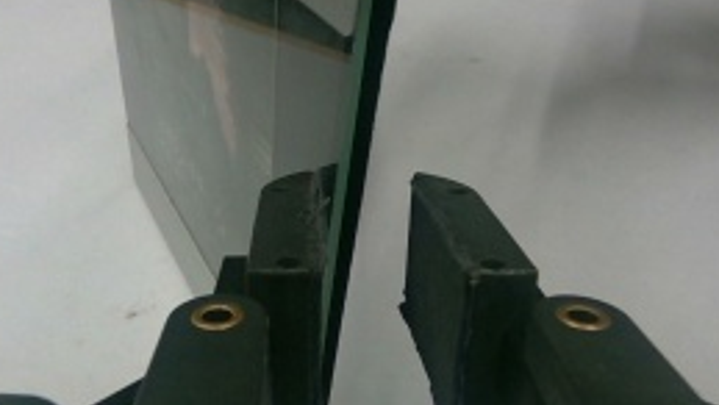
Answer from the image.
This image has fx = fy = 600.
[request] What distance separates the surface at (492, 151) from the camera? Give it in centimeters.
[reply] 25.4 cm.
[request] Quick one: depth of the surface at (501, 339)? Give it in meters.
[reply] 0.084 m.
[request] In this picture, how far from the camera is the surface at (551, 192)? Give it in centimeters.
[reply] 23.4 cm.
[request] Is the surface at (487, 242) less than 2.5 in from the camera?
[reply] No.
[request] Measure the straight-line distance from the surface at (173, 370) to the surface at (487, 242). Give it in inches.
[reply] 1.9 in.
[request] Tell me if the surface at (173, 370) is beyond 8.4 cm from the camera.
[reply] No.
